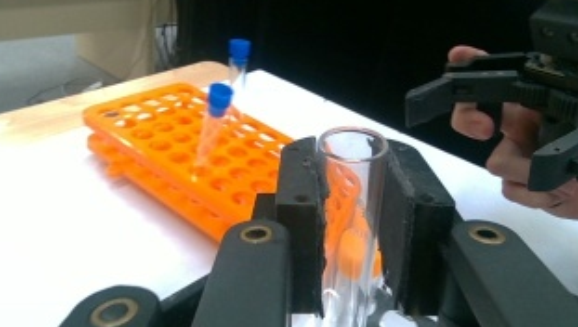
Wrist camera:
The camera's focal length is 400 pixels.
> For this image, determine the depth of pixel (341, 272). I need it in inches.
3.8 in.
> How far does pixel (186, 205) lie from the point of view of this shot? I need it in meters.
0.322 m.
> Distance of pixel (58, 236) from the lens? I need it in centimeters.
30.2 cm.
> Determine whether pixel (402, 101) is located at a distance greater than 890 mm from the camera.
Yes.
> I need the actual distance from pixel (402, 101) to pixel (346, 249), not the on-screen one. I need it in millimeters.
1101 mm.
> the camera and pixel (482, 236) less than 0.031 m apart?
No.
